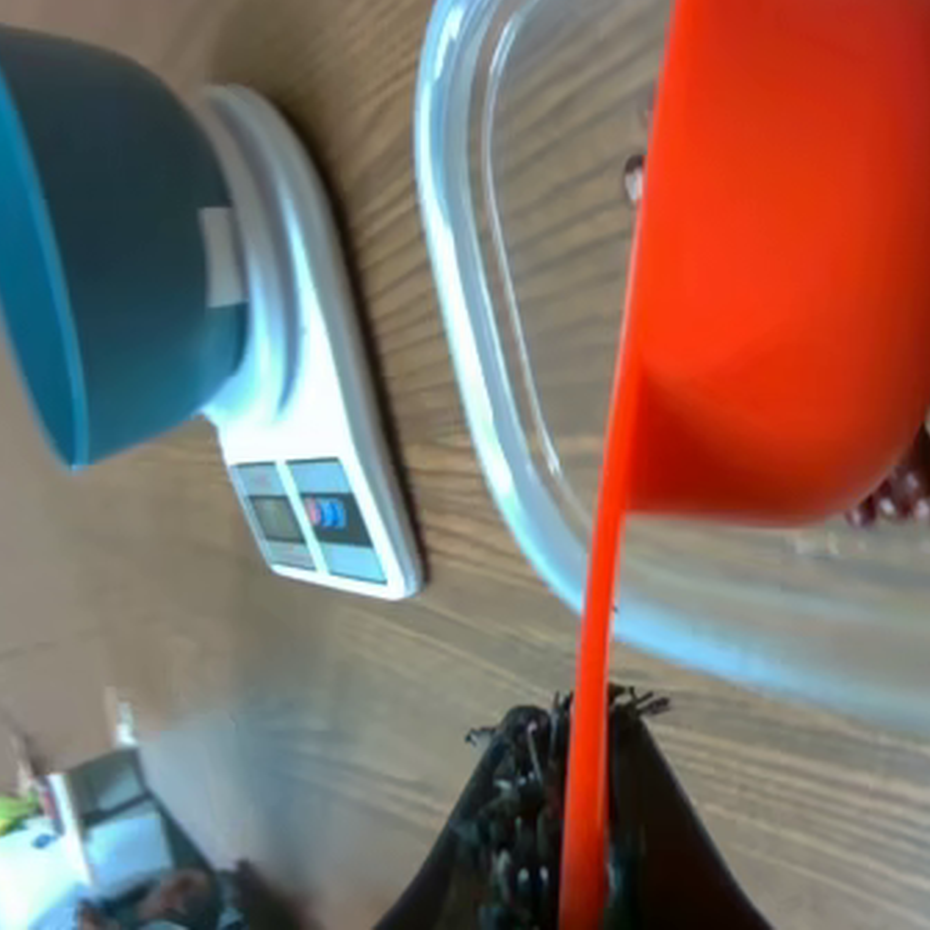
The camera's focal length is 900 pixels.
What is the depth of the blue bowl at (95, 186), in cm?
30.3
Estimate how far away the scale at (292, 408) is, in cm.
36.7
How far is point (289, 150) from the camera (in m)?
0.335
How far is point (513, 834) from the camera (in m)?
0.066
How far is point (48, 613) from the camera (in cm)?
103.4
